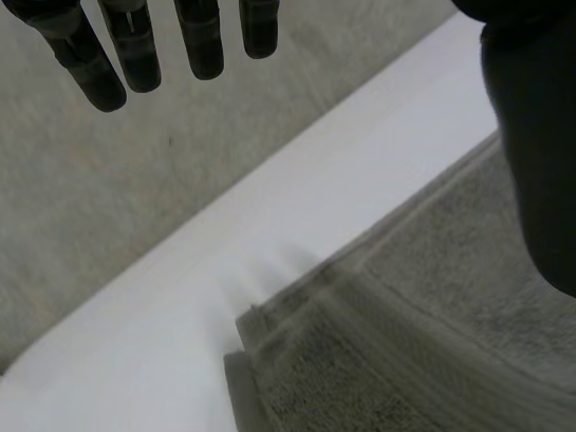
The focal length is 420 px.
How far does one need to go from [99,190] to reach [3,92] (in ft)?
0.50

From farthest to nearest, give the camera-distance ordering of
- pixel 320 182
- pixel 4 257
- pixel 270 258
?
pixel 4 257 > pixel 320 182 > pixel 270 258

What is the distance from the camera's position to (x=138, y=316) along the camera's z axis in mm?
430

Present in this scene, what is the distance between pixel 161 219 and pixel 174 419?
332 mm

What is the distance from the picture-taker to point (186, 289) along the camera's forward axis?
1.363 ft

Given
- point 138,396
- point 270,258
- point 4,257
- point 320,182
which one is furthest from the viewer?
point 4,257

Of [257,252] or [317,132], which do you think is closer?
[257,252]

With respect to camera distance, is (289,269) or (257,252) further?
(257,252)

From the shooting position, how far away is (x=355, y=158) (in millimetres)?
433

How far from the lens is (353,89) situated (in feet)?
2.05

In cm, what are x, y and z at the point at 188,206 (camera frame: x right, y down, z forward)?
(-13.9, -1.3, 57.4)

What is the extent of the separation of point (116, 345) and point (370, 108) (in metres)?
0.40

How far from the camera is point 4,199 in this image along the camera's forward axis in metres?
0.49

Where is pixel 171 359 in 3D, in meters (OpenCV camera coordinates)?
(-0.095, 0.117, 0.335)

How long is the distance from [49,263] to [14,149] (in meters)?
0.15

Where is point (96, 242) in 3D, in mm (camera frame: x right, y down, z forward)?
(-253, 35, 538)

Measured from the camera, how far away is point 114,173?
1.731 feet

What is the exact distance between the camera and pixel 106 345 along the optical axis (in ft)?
1.38

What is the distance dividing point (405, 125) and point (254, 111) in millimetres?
229

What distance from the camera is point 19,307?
0.52 metres

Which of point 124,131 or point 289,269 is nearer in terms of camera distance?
point 289,269

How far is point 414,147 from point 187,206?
32.2cm

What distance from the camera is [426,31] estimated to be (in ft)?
2.14
